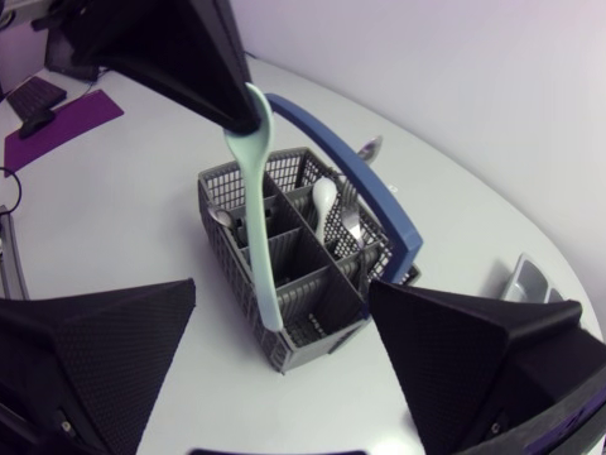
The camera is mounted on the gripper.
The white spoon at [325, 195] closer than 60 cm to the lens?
yep

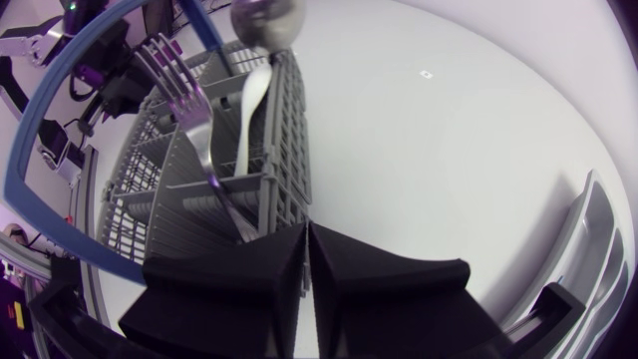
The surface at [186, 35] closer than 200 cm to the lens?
yep

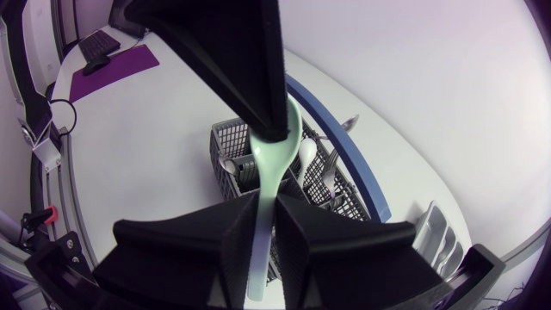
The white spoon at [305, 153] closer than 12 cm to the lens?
nope

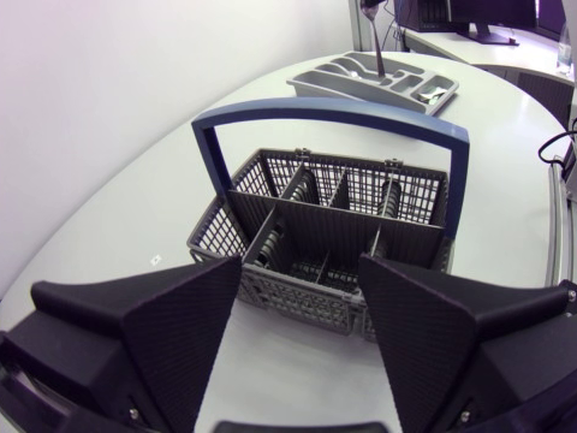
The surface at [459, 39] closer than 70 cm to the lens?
nope

